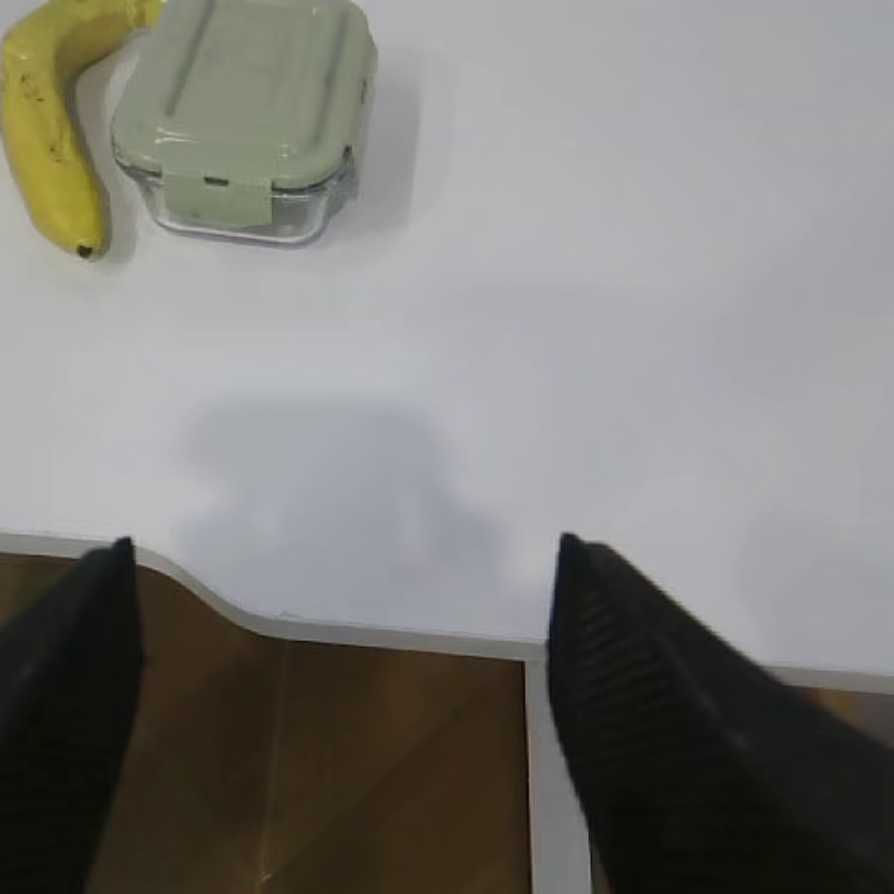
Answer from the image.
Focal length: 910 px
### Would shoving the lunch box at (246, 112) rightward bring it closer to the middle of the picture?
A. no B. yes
B

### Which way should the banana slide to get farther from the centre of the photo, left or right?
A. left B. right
A

